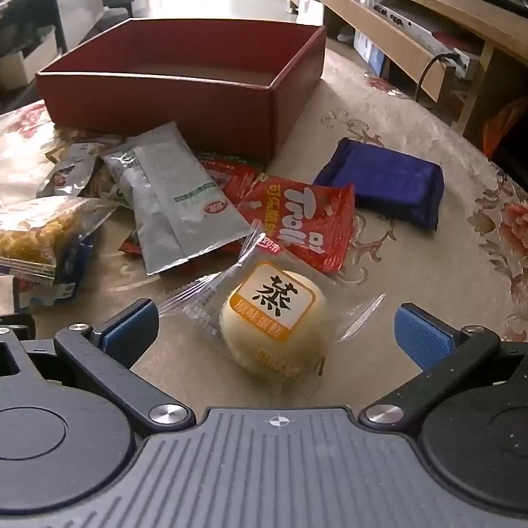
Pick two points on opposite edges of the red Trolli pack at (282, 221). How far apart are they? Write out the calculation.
Physical span: about 7.3 cm
Edge pixels: (244, 217), (351, 229)
Apparent span = sqrt((351 - 244)^2 + (229 - 217)^2) = 108 px
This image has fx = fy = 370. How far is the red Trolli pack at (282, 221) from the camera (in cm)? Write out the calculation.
Depth = focal length * physical span / apparent span = 370 * 7.3 / 108 = 25.0 cm
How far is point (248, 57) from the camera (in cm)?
42.3
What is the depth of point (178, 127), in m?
0.308
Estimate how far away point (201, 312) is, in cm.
21.0
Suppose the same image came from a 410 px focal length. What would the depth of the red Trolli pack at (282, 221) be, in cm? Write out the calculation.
Depth = focal length * physical span / apparent span = 410 * 7.3 / 108 = 27.7 cm
